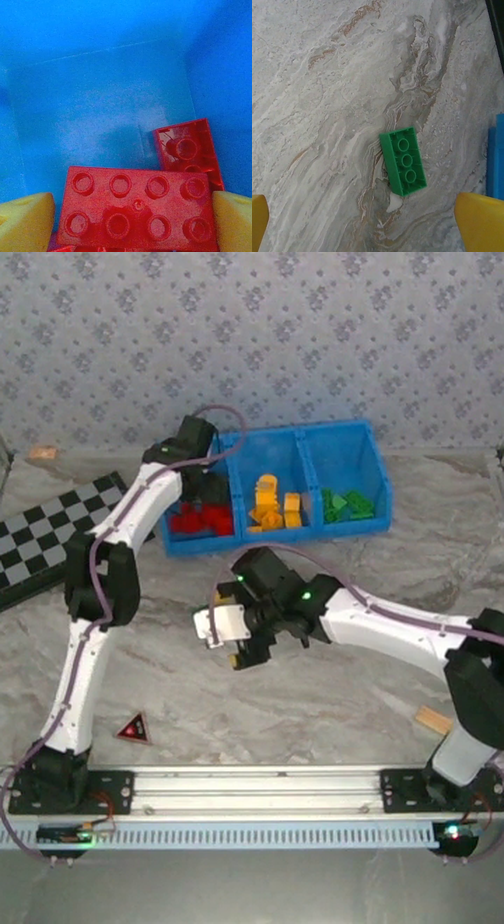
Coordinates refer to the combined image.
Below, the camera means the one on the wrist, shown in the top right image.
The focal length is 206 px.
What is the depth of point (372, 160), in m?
0.21
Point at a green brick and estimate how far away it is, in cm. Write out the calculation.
Pixel: (403, 161)
Endpoints: (396, 130), (410, 193)
Size in pixels = √((410 − 396)² + (193 − 130)²) = 65 px
Real size ≈ 6.3 cm
Depth = focal length × real size ÷ size in pixels = 206 × 6.3 ÷ 65 = 20.0 cm
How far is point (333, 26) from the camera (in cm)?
20.8
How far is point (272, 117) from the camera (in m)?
0.18
